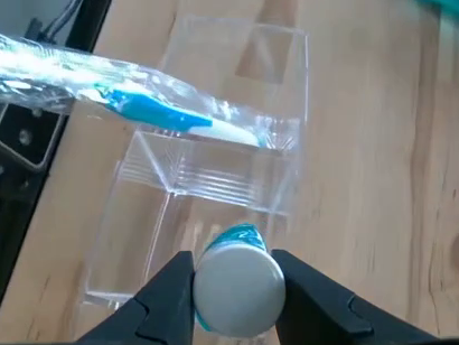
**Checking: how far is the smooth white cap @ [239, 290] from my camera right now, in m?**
Its depth is about 0.08 m.

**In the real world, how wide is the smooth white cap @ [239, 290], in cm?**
2 cm or so.

